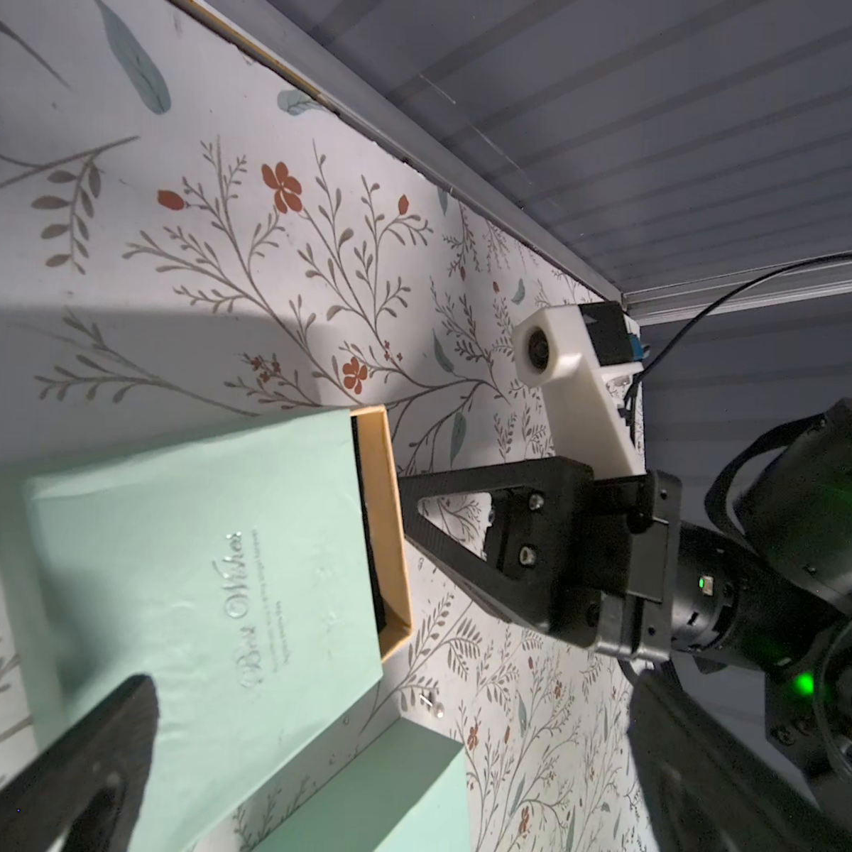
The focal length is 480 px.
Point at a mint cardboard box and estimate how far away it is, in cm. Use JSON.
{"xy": [184, 552], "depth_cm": 11.6}
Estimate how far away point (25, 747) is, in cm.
11.9
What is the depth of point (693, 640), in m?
0.202
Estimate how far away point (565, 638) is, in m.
0.174
